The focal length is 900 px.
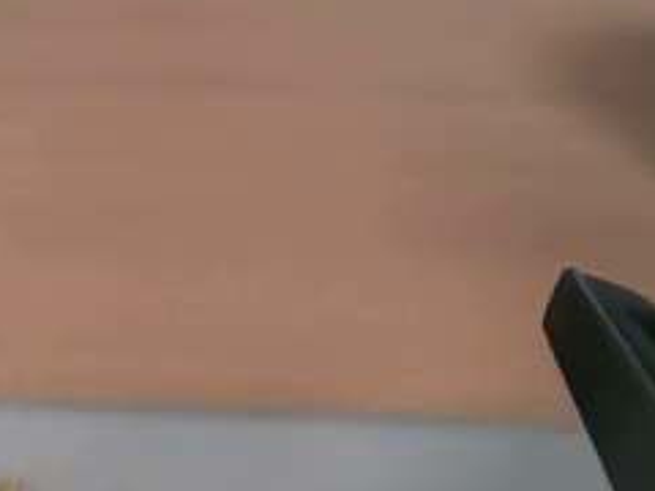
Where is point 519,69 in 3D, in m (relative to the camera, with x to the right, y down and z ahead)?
(0.111, -0.104, 0.577)

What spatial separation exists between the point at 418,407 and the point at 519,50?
325mm

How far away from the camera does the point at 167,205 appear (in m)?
0.428

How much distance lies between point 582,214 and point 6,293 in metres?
0.272

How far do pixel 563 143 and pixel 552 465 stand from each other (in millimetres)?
188

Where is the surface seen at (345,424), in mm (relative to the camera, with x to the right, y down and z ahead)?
(6, 72, 359)

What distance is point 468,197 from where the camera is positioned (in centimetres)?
45.6

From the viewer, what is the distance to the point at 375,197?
44.8 cm

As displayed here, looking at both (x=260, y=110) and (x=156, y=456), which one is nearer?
(x=156, y=456)

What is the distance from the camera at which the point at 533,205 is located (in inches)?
17.97

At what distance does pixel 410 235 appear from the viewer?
1.397 ft

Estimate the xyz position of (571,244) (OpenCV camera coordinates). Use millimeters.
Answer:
(108, 1, 434)

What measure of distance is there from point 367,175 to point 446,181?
0.039m

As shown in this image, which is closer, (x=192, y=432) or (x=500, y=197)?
(x=192, y=432)

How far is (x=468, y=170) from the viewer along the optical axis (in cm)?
47.6

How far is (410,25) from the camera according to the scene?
0.619 meters

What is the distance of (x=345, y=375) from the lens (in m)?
0.349

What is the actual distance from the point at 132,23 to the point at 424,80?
193mm

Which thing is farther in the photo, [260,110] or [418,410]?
[260,110]

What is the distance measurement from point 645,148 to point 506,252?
13.1cm

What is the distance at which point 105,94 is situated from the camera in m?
0.509
